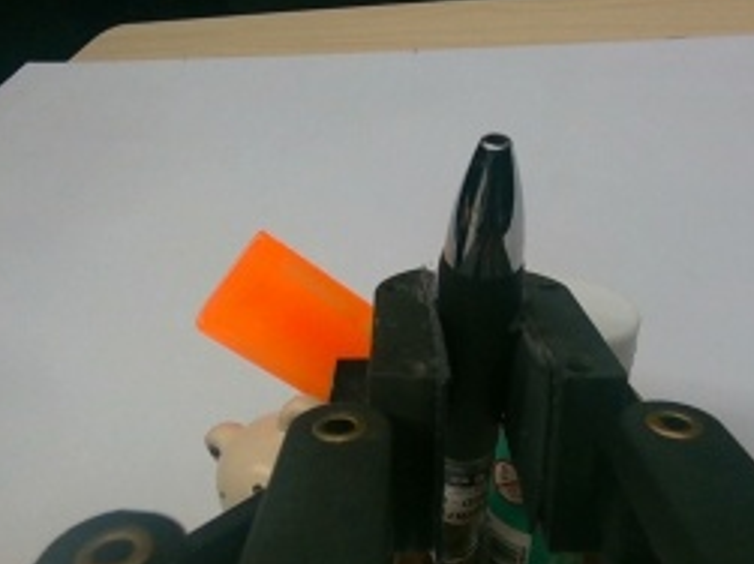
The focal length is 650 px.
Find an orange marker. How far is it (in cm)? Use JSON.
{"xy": [283, 313], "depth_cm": 13.0}
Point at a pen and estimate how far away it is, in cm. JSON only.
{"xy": [482, 259], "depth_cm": 8.9}
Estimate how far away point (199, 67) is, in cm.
46.8
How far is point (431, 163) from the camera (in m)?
0.32
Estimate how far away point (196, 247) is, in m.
0.33
